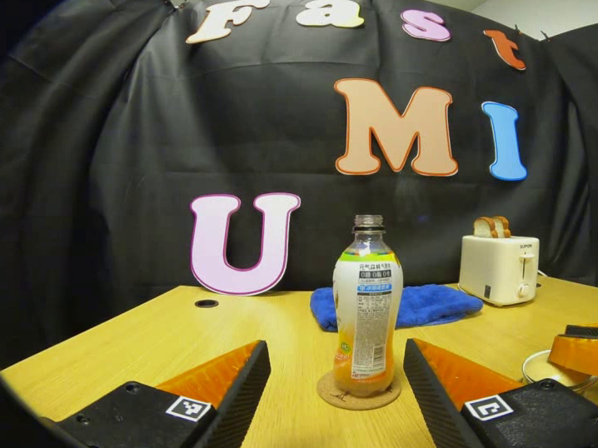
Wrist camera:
If the blue cloth @ 436,304 were slid straight up to the top edge of the photo, would it still be in the left half?
a) yes
b) no
b) no
Someone sees this photo reflected in a mirror. Which half, left or right, should they look at to find the part of the blue cloth @ 436,304?
a) left
b) right
a) left
